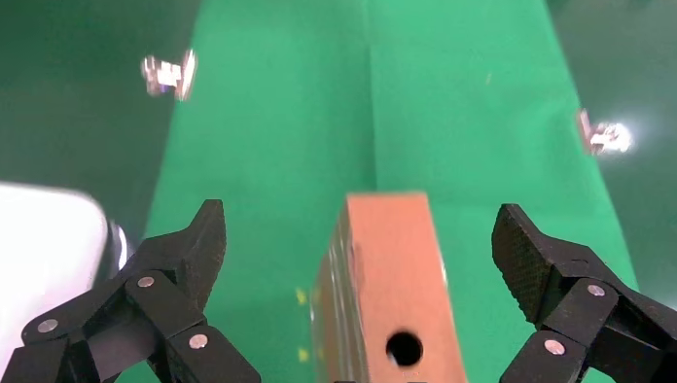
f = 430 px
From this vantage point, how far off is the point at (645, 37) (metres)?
about 0.723 m
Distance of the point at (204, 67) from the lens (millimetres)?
about 598 mm
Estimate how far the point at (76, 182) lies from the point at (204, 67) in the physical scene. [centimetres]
about 22.7 cm
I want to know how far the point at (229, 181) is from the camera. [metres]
about 0.524 m
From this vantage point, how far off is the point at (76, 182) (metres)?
about 0.509 m
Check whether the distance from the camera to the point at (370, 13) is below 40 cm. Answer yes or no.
no
